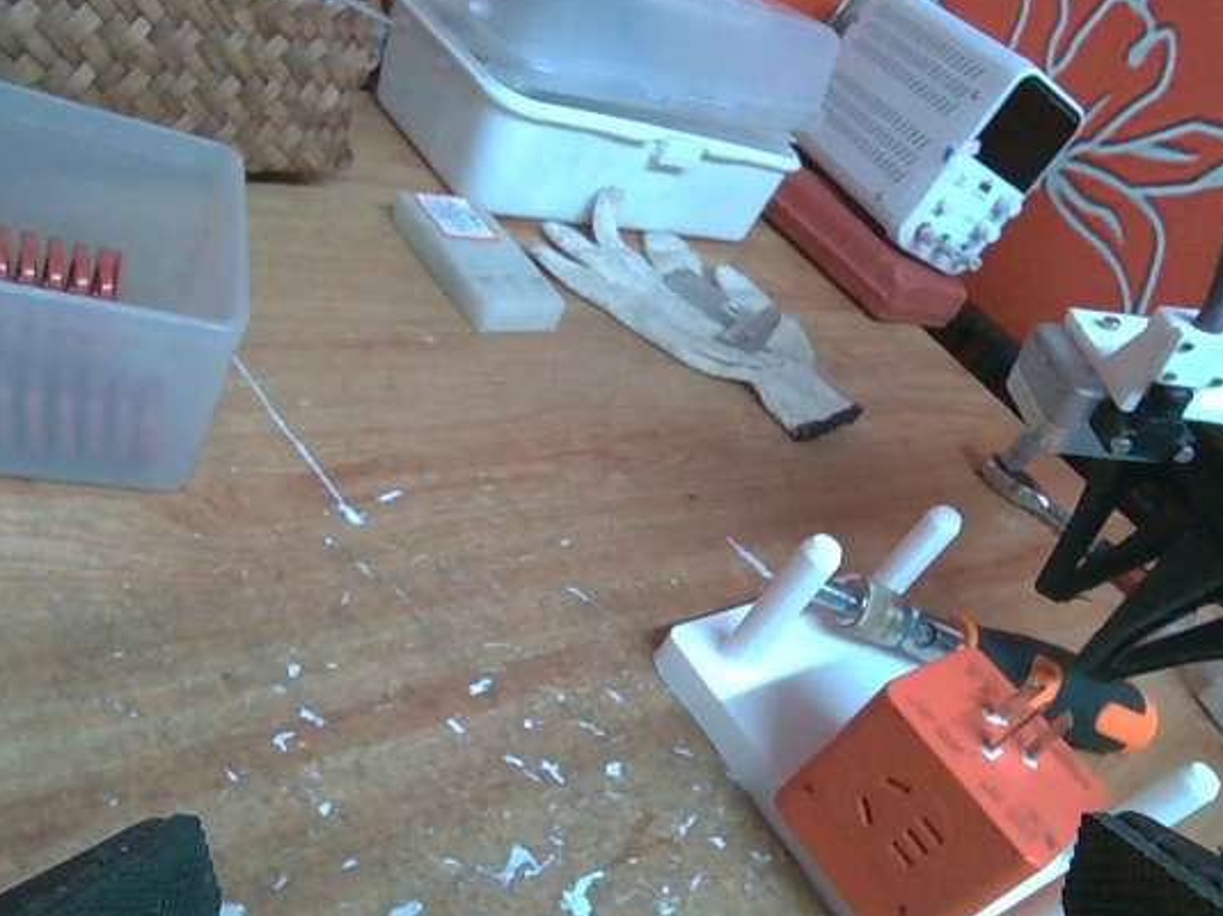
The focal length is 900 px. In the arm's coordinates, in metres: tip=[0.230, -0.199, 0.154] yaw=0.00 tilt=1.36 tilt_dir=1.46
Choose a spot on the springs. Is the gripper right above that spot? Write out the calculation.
Springs: at (10, 248)
Going straight down, the gripper lands: below the image
Offset right in the image ~ -0.178 m
Offset up in the image ~ 0.231 m
Image right, in the arm's axes = (cos(yaw), sin(yaw)) = (cos(0.00), sin(0.00)) = (1.000, 0.000)
Image up, in the arm's axes = (-sin(yaw), cos(yaw)) = (0.000, 1.000)
Move = offset right * image right + offset up * image up = -0.178 * (1.000, 0.000) + 0.231 * (0.000, 1.000) = (-0.178, 0.231) m
Goal = tip + move = (0.230, -0.199) + (-0.178, 0.231) = (0.052, 0.032) m
Length of the move = sqrt((-0.178)**2 + 0.231**2) = 0.292 m
Lined up (within 0.02 m)? 0.292 >= 0.02, so no
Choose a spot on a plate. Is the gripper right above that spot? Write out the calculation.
Plate: at (800, 695)
Going straight down, the gripper lands: below the image
Offset right in the image ~ 0.120 m
Offset up in the image ~ 0.162 m
Image right, in the arm's axes = (cos(yaw), sin(yaw)) = (cos(0.00), sin(0.00)) = (1.000, 0.000)
Image up, in the arm's axes = (-sin(yaw), cos(yaw)) = (0.000, 1.000)
Move = offset right * image right + offset up * image up = 0.120 * (1.000, 0.000) + 0.162 * (0.000, 1.000) = (0.120, 0.162) m
Goal = tip + move = (0.230, -0.199) + (0.120, 0.162) = (0.350, -0.037) m
Length of the move = sqrt(0.120**2 + 0.162**2) = 0.202 m
Lined up (within 0.02 m)? 0.202 >= 0.02, so no
